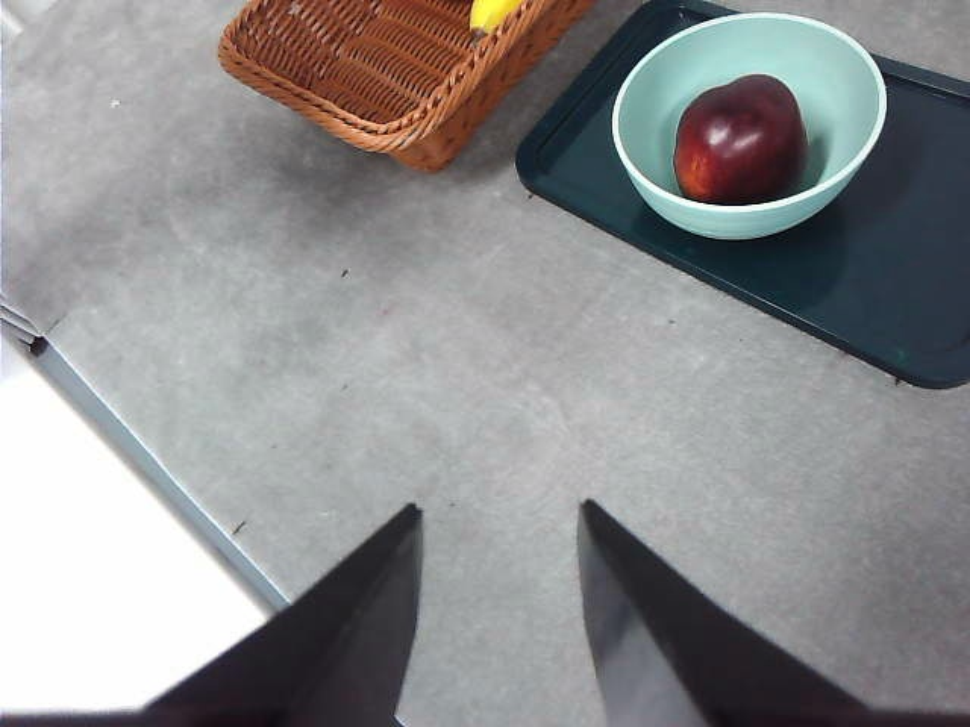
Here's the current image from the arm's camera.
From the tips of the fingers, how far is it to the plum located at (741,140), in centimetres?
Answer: 25.4
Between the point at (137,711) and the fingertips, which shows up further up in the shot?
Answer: The fingertips
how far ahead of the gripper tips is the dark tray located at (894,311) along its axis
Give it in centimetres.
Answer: 19.8
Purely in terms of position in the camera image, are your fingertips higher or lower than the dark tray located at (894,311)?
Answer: Lower
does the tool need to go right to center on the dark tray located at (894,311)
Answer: Yes
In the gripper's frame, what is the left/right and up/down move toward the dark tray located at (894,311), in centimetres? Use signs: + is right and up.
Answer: (18.2, -2.0)
